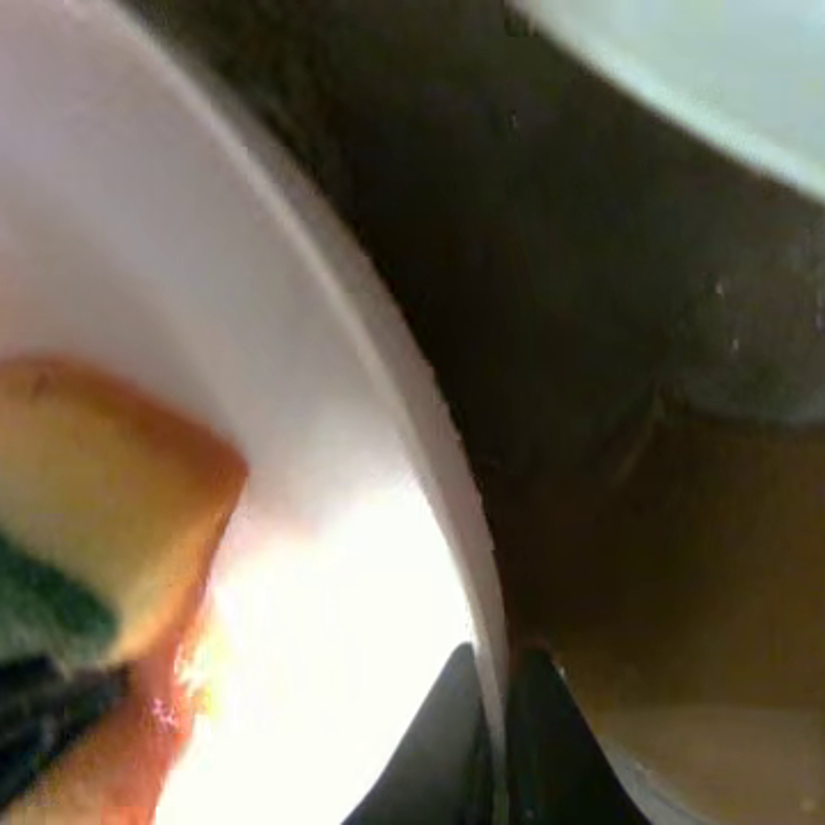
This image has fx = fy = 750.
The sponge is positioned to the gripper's left.
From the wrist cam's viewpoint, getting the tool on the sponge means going up.
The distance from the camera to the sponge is 9.1 cm.
